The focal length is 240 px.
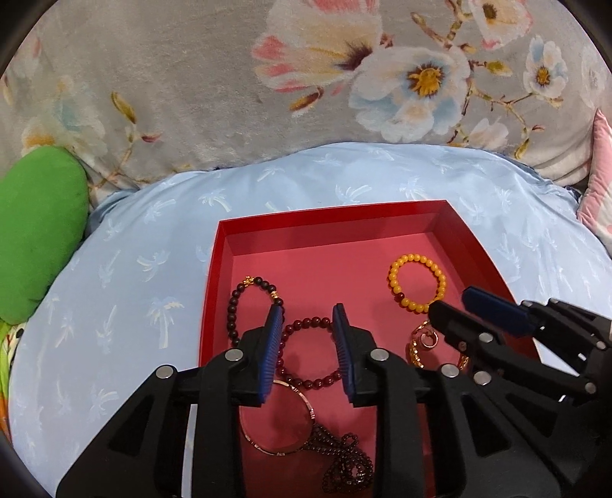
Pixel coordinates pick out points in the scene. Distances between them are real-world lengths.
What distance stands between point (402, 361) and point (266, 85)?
34.5cm

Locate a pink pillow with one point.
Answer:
[596,192]

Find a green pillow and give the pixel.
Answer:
(34, 230)

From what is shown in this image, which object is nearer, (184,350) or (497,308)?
(497,308)

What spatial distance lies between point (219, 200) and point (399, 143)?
329 millimetres

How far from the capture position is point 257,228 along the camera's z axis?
0.218 meters

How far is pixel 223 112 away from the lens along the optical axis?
29.2cm

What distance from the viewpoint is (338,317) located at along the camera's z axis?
0.109 m

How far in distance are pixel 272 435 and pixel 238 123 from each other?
38.4cm

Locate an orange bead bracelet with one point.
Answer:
(417, 283)

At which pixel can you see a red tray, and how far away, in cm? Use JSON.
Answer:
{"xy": [329, 218], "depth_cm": 22.2}

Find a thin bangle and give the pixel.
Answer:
(279,418)

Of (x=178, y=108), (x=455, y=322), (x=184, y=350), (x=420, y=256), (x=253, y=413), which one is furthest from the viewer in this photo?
(x=178, y=108)

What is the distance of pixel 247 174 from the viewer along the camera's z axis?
0.325 m

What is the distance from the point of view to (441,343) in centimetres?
16.6

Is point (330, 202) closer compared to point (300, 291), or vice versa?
point (300, 291)

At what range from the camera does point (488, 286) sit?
165 millimetres

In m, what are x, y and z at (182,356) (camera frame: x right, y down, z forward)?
(-0.105, 0.090, 0.164)

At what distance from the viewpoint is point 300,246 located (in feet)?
0.791

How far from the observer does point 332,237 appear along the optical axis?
0.782 ft

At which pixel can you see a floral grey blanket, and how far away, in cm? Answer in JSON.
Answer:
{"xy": [306, 76], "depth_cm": 26.5}

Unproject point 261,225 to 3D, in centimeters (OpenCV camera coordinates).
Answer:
(-4.1, -2.1, 21.6)

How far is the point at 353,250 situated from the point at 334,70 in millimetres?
252
